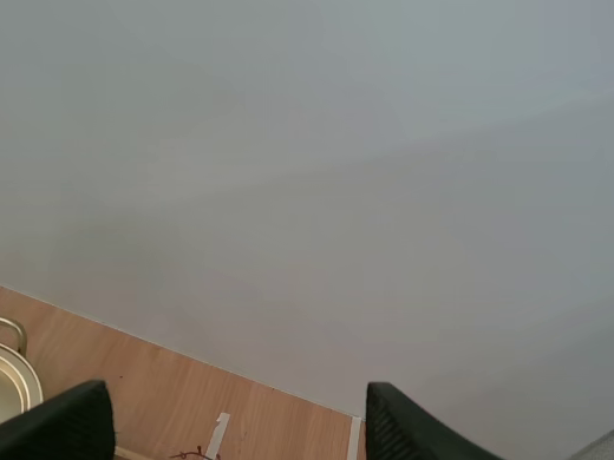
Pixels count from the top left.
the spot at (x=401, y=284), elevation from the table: 228 mm
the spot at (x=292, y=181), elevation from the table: 291 mm
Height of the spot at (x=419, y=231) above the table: 290 mm
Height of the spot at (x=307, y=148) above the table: 324 mm
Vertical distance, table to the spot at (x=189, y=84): 339 mm
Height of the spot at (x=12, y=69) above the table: 295 mm
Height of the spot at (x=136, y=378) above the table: 0 mm
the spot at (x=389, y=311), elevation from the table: 191 mm
